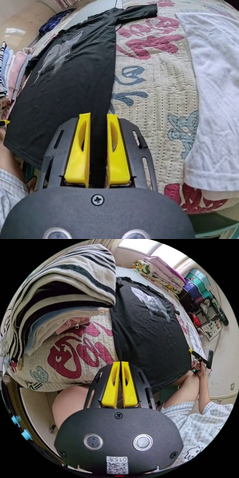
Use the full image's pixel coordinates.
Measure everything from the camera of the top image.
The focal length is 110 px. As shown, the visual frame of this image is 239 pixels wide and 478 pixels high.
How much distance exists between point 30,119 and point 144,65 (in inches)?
13.65

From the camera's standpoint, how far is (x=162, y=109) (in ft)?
0.55

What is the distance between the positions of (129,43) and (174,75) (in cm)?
16.0

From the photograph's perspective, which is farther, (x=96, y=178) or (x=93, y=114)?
(x=93, y=114)

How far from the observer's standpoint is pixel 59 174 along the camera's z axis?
0.06m

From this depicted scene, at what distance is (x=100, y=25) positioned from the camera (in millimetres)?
320

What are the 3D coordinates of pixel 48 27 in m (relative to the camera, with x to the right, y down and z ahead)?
(-0.853, -1.217, 0.871)

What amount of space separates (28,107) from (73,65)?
8.70 inches

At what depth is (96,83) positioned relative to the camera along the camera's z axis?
21.4cm

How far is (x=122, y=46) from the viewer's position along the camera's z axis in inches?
10.19

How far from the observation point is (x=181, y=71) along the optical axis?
0.574 feet

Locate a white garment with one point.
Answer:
(236, 91)

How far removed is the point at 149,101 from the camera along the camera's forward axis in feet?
0.59

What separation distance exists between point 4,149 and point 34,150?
1.031ft

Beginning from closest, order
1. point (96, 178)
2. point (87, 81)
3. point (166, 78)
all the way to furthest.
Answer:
1. point (96, 178)
2. point (166, 78)
3. point (87, 81)

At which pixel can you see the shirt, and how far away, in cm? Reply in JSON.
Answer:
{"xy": [76, 76], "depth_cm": 24.2}

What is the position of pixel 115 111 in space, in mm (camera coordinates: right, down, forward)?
(-6, -14, 191)

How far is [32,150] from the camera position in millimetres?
204

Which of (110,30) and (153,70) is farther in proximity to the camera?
(110,30)
